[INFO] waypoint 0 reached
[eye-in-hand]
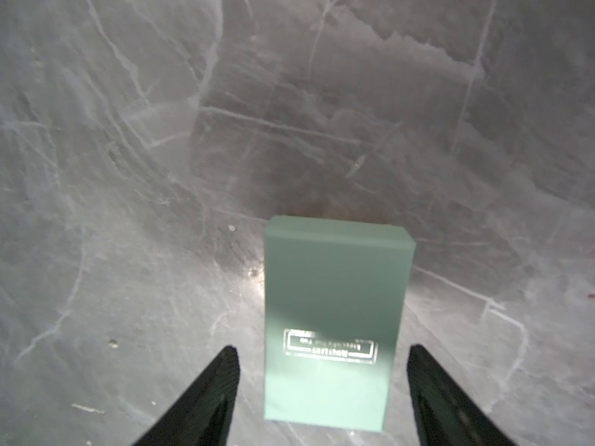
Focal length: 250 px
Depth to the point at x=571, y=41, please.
The camera is 3.2 in from the point at x=571, y=41.
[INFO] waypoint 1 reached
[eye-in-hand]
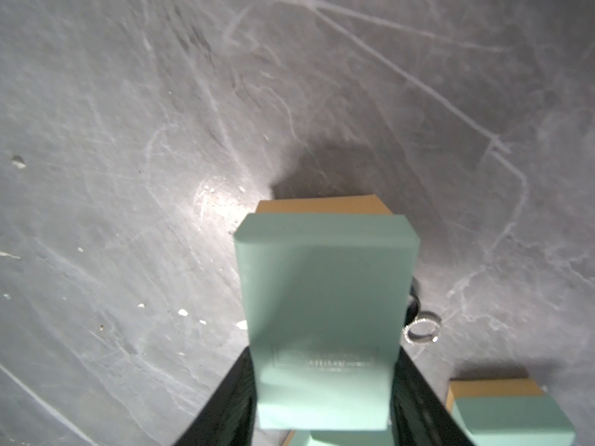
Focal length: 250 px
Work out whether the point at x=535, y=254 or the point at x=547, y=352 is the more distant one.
The point at x=547, y=352, it's more distant.
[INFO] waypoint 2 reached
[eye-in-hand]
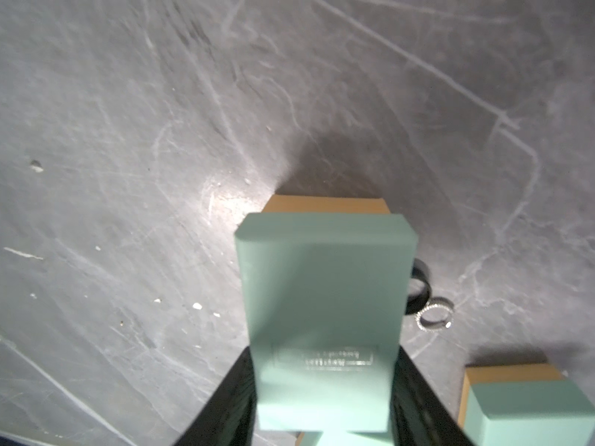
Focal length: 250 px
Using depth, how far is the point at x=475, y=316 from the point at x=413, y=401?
Straight line: 3.2 in.
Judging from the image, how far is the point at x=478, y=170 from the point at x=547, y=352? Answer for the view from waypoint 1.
Looks like 4.5 in.
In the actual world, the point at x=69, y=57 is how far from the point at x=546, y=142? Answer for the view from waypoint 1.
~7.0 in
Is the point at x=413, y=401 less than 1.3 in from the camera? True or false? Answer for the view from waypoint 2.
False.
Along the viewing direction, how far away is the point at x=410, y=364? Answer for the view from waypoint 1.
It's roughly 3.2 in from the lens.
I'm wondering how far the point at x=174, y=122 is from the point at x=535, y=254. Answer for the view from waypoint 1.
approx 6.4 in
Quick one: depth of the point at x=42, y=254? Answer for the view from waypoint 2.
That's 5.5 in.
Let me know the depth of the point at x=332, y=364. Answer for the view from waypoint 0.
Roughly 3.7 in from the viewpoint.
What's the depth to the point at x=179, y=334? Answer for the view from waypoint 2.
Looks like 6.1 in.
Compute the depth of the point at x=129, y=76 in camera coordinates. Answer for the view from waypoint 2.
About 3.8 in.
